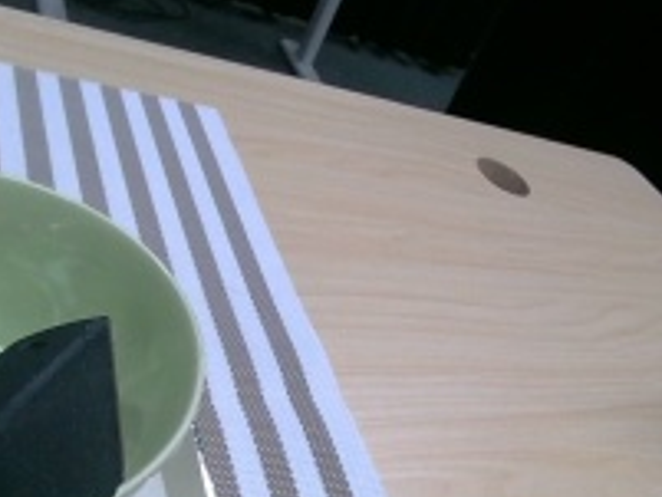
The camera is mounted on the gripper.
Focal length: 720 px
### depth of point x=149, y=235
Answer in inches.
13.3

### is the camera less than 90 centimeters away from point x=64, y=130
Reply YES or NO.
YES.

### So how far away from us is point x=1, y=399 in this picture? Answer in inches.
2.8

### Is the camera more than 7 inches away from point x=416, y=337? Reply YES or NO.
YES.

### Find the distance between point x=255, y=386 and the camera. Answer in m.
0.292

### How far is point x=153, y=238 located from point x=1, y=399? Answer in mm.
271

